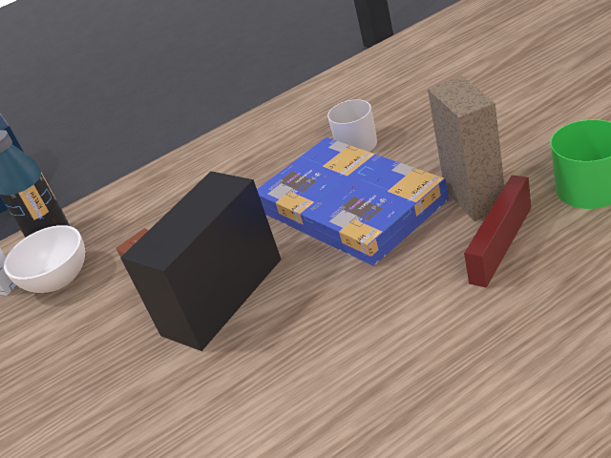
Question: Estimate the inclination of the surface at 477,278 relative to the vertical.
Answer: around 0°

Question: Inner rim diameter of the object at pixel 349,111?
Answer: around 2.0 inches

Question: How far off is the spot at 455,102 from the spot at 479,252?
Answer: around 5.9 inches

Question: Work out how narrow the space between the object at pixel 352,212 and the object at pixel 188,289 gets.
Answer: around 1.8 inches

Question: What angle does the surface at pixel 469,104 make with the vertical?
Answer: around 90°

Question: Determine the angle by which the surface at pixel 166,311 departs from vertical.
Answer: around 0°

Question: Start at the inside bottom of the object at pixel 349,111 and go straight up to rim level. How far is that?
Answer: around 1.8 inches

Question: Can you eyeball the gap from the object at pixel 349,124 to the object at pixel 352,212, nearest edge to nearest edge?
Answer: around 0.3 inches

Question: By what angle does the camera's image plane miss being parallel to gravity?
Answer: around 37°

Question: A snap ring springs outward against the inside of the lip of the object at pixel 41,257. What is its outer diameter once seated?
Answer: around 3.4 inches

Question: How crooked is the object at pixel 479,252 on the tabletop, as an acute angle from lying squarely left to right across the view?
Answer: around 58°

